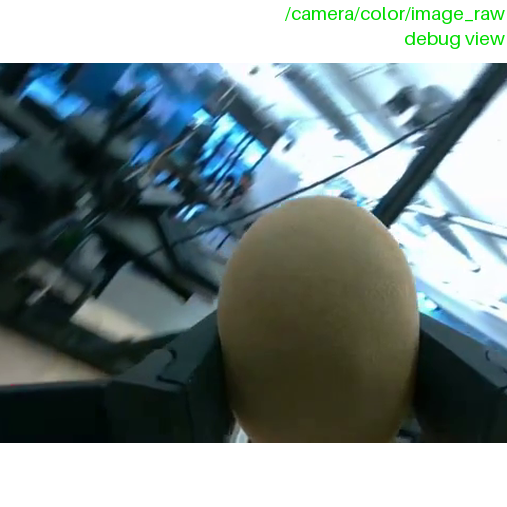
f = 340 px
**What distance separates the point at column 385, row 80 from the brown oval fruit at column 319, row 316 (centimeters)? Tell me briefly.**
The distance is about 409.0 centimetres.

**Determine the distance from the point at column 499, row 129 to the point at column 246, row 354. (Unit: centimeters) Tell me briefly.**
That's roughly 407.3 centimetres.

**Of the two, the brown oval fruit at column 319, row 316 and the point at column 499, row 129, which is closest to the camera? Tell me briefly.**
Closer: the brown oval fruit at column 319, row 316

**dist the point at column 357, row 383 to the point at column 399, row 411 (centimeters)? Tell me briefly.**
Roughly 1.6 centimetres in a straight line.

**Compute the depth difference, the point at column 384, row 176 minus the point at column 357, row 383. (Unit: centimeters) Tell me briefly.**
The point at column 384, row 176 sits 338.9 centimetres further back.

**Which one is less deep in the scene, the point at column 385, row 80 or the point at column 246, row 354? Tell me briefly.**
The point at column 246, row 354, it seems.

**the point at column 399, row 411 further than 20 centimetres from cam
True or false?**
false

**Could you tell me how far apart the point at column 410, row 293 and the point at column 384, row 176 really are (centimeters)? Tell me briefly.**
Estimated: 372.2 centimetres.

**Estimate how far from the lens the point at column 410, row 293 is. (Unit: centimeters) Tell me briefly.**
Estimated at 7.4 centimetres.

